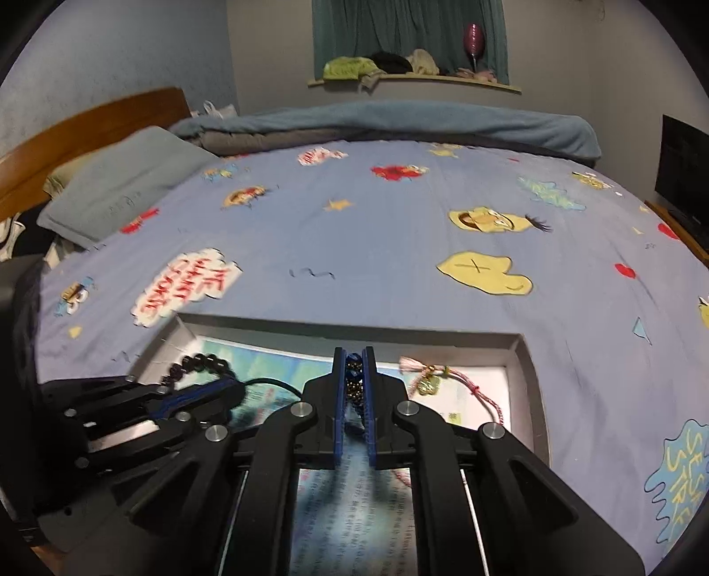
**Range to the surface at x=298, y=344? Answer in inches. A rough figure will do.**
The depth at the surface at x=298, y=344 is 8 in.

**The surface at x=298, y=156 and the surface at x=526, y=213: which is further from the camera?**
Comparing the surface at x=526, y=213 and the surface at x=298, y=156, the more distant object is the surface at x=298, y=156.

**In this picture, how far from the camera is the surface at x=539, y=453? Answer in inches. A rough figure will do.**
The range from the camera to the surface at x=539, y=453 is 4 in.

